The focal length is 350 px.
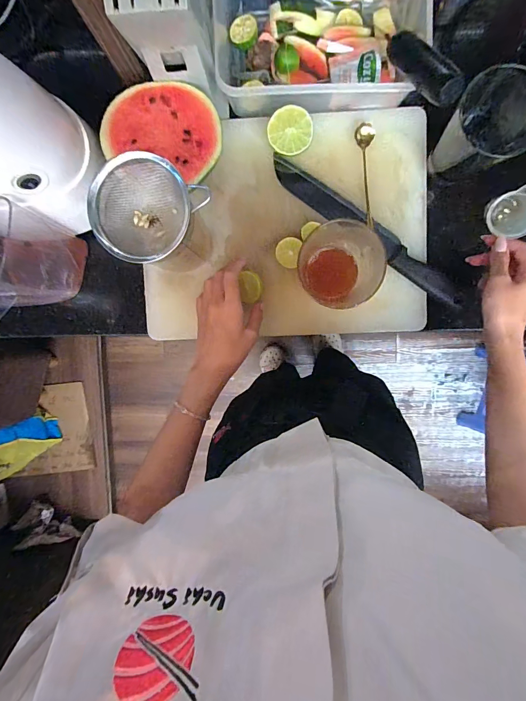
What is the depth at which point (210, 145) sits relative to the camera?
16.49 inches

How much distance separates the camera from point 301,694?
0.479 feet

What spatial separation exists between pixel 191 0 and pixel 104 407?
1.23 metres

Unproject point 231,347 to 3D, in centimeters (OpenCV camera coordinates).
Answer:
(-3.8, -0.4, 42.7)

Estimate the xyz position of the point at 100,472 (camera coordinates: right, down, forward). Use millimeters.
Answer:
(-631, 475, 1352)

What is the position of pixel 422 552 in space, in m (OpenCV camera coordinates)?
(0.102, 0.130, 0.224)

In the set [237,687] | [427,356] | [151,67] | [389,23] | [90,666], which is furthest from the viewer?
[427,356]

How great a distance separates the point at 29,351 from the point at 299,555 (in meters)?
1.15

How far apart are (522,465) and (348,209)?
369 mm

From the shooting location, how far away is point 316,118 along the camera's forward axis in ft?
1.57

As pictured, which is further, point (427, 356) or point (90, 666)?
point (427, 356)

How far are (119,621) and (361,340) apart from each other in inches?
48.91

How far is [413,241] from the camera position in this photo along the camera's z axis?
47.5 centimetres

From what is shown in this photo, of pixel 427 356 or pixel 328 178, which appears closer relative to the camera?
pixel 328 178

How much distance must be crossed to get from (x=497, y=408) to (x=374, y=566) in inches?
10.83

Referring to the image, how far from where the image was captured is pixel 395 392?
1.38 meters

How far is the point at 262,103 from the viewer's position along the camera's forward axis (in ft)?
1.54

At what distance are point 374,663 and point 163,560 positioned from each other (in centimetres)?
12.3

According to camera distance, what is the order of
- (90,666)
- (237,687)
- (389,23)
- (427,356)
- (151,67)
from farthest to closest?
(427,356) > (389,23) > (151,67) > (90,666) > (237,687)

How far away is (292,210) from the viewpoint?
1.582 ft

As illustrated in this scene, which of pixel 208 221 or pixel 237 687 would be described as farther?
pixel 208 221

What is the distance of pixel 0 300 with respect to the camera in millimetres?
377

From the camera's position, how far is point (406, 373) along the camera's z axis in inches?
53.50
